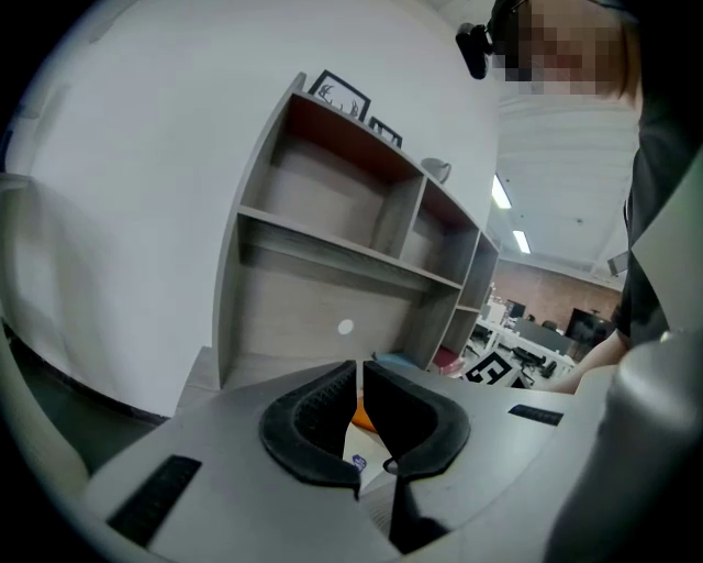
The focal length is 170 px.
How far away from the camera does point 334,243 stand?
0.897ft

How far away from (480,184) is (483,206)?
0.368 ft

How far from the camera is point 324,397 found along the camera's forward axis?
0.237 feet

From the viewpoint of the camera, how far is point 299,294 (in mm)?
400

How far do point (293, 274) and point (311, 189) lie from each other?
0.663 ft

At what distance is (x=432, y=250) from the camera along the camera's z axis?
0.57 m

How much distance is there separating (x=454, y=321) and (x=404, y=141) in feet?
2.52

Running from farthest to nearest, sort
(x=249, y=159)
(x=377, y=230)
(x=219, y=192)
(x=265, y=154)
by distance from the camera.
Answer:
(x=377, y=230), (x=219, y=192), (x=265, y=154), (x=249, y=159)

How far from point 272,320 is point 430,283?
535 mm

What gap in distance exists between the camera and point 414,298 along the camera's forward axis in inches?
23.29

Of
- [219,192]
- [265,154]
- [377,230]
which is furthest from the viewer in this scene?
[377,230]

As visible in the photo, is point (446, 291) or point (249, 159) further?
point (446, 291)

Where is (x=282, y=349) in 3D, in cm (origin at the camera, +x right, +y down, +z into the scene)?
(-19.9, 18.7, 41.5)

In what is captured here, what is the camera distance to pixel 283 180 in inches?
12.37

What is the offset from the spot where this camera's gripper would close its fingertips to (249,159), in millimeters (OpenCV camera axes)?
(-156, -223, 69)

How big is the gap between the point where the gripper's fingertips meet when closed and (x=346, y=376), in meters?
0.02

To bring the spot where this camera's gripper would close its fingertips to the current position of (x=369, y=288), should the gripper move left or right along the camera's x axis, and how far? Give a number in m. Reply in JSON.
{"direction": "right", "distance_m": 0.034}

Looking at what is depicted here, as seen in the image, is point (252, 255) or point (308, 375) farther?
point (252, 255)

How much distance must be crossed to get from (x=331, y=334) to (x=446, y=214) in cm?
52.0

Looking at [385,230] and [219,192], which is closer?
[219,192]

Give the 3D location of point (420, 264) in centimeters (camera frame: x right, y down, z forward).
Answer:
(22.7, -5.8, 56.0)

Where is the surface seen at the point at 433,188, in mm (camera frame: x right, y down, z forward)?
(191, -228, 357)

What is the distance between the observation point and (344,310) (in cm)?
47.2

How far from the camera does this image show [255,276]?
34.1 cm

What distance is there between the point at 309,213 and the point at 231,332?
334mm

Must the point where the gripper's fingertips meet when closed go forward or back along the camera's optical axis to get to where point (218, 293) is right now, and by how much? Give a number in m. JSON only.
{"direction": "forward", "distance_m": 0.097}

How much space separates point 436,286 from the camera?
0.58 m
